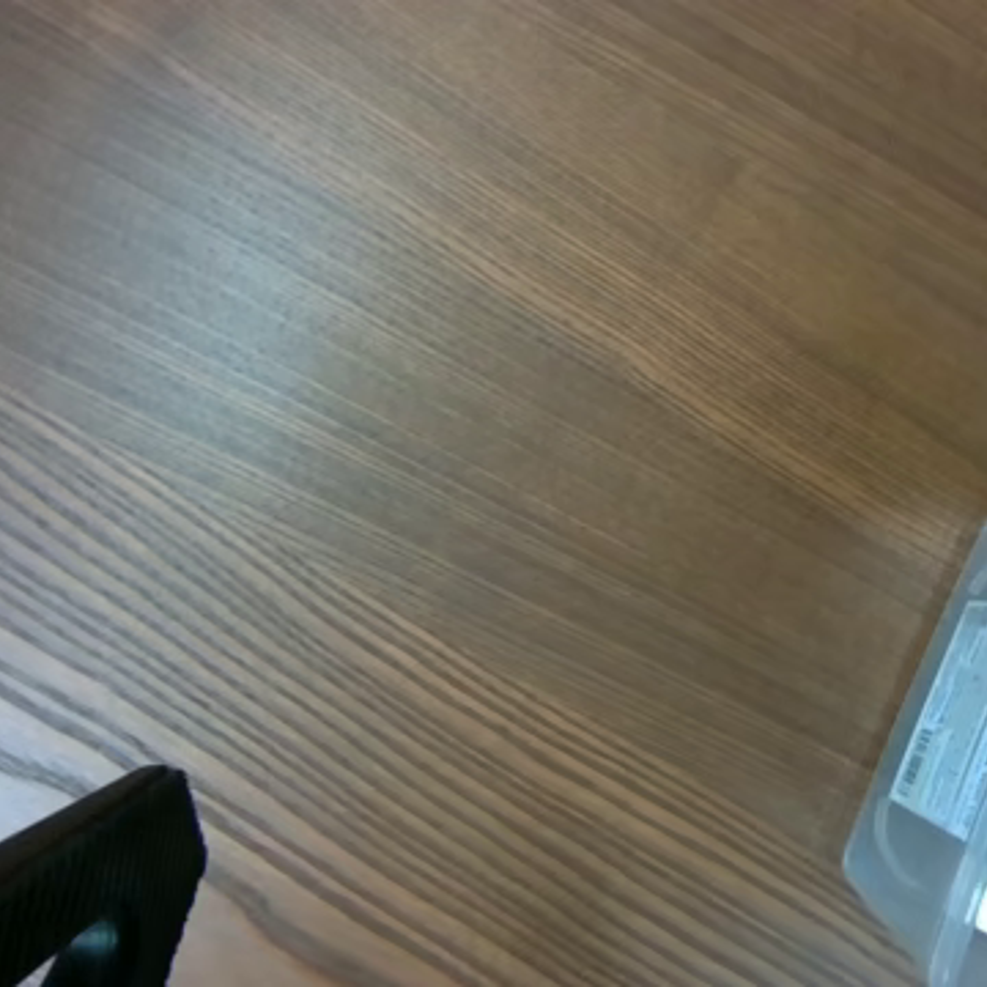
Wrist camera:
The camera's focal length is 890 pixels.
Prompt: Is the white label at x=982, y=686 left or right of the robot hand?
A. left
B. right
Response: B.

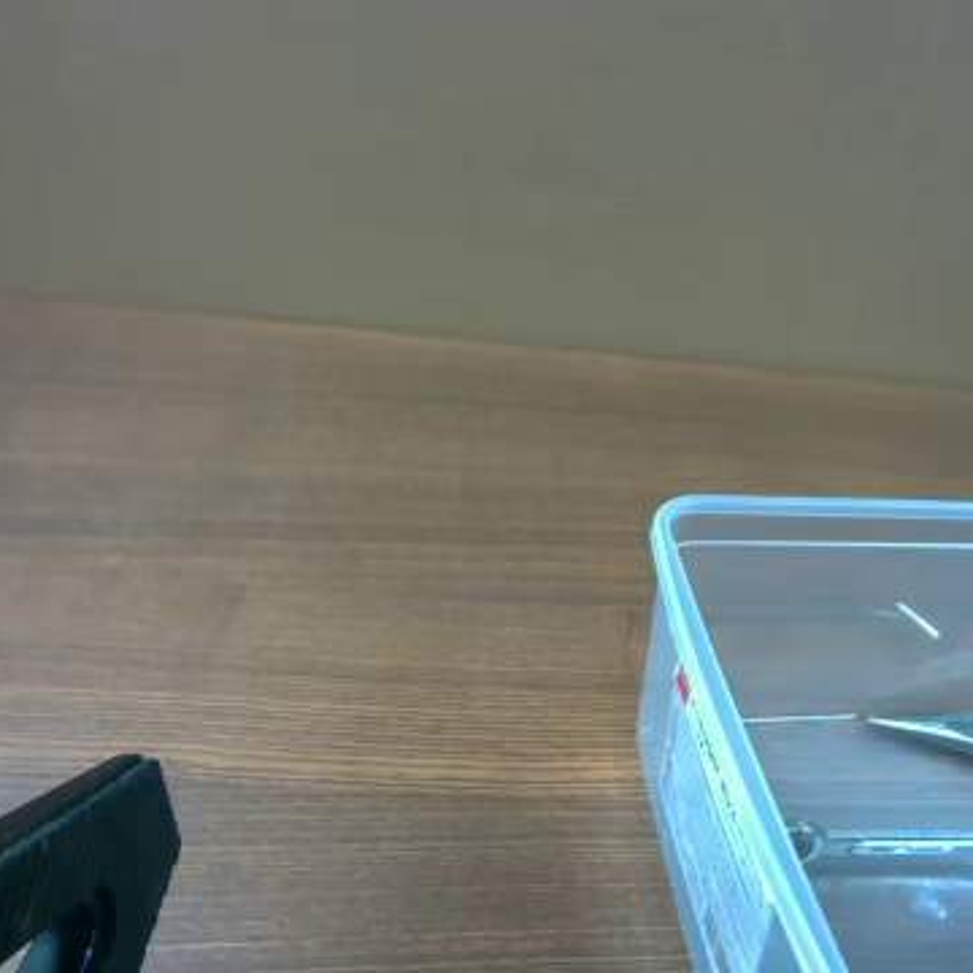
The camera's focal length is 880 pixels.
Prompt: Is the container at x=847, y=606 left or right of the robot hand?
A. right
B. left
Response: A.

